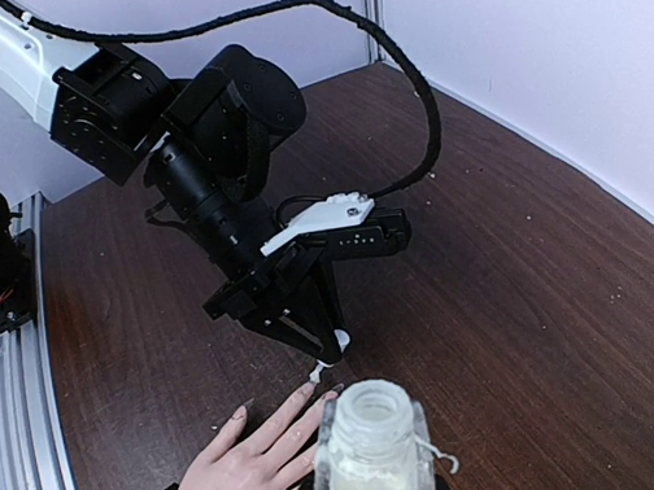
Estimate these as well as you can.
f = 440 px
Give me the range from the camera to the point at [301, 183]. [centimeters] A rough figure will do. 58
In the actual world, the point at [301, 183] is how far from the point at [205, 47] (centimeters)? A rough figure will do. 35
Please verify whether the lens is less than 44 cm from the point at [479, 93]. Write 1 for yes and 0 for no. 0
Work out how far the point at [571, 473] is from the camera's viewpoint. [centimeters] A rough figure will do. 28
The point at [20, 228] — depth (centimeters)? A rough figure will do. 63
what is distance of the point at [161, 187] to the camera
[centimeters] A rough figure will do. 30
